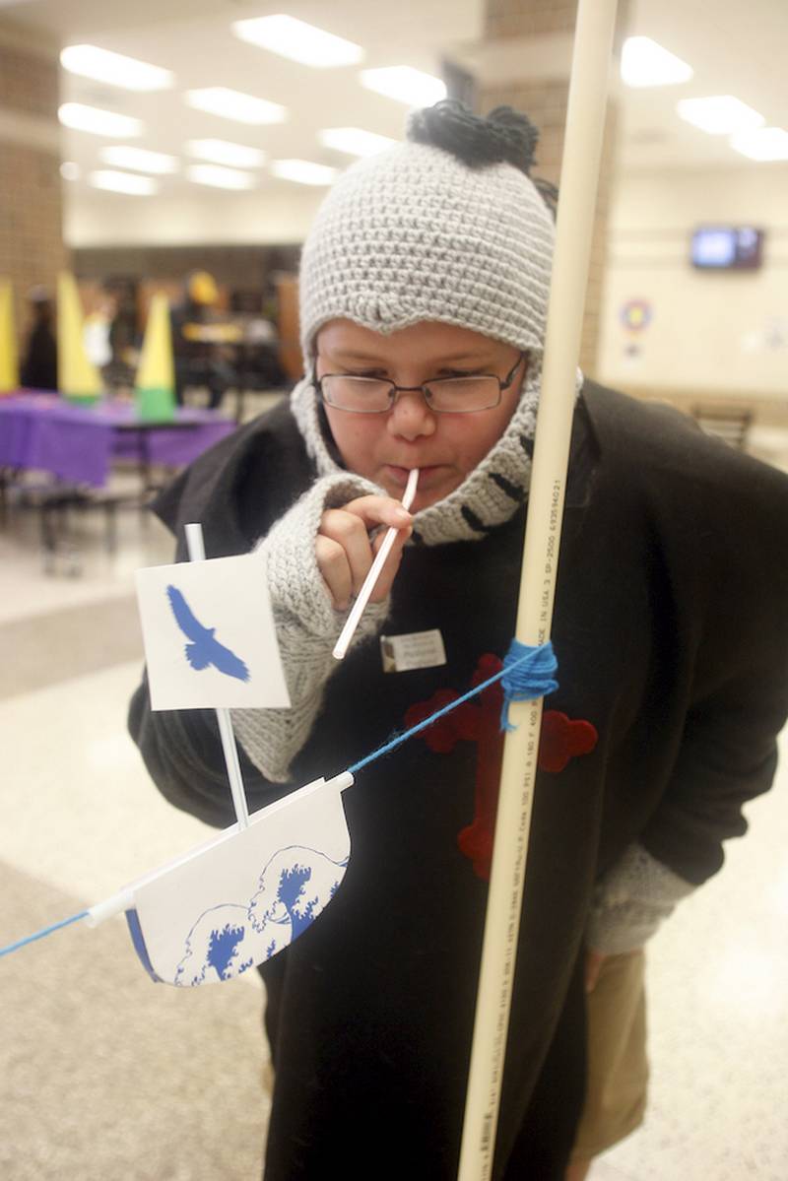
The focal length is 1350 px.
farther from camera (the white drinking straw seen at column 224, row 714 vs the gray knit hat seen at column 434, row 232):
The gray knit hat.
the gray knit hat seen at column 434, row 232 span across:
0.19 meters.
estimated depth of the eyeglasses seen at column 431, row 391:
0.96 meters.
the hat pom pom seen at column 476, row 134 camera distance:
0.98 meters.
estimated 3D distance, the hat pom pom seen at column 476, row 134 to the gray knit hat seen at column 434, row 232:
0.09 meters.
